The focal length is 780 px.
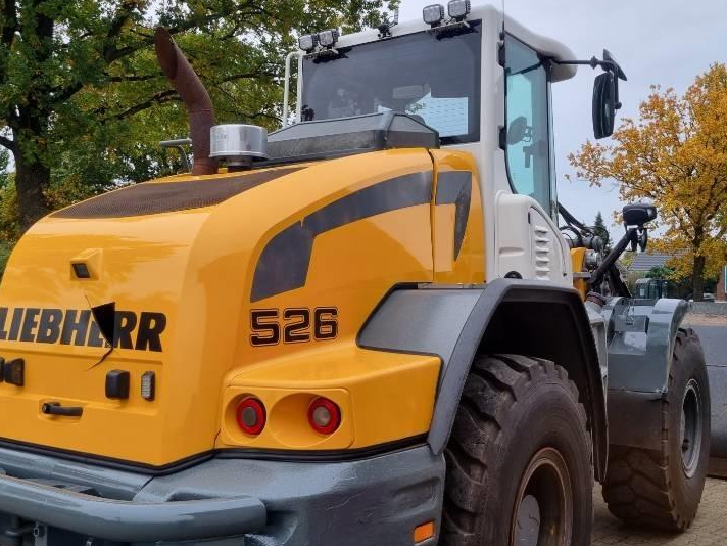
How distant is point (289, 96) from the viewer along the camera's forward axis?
4.78 metres

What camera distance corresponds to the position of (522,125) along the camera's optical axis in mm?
4008

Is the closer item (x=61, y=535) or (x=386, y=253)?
(x=61, y=535)

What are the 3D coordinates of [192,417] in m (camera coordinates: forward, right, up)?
(2.34, -0.52, -0.44)

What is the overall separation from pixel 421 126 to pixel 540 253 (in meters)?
0.90

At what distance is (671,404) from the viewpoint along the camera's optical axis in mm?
4618

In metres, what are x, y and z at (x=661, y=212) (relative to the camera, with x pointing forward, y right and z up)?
(26.38, 10.00, 2.04)

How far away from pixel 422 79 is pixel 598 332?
1724 millimetres

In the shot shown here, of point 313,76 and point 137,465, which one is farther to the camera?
point 313,76

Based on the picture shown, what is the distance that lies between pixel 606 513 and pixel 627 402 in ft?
3.75

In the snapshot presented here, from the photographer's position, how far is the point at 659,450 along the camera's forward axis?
4.48 meters

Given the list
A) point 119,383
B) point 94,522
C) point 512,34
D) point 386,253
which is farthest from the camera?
point 512,34

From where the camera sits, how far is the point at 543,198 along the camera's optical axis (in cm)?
417

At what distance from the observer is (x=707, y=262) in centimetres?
2785

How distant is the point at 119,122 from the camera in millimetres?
12573

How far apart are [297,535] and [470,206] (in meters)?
1.76

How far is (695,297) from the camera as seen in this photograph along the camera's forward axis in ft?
91.1

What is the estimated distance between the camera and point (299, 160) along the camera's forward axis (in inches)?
137

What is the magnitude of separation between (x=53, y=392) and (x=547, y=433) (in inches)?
70.8

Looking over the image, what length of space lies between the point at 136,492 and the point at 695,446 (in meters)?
4.24

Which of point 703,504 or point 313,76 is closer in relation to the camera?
point 313,76

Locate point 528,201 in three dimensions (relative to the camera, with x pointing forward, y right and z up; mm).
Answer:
(3700, 779, 335)

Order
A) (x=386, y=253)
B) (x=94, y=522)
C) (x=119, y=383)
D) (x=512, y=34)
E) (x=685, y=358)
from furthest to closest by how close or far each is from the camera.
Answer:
1. (x=685, y=358)
2. (x=512, y=34)
3. (x=386, y=253)
4. (x=119, y=383)
5. (x=94, y=522)
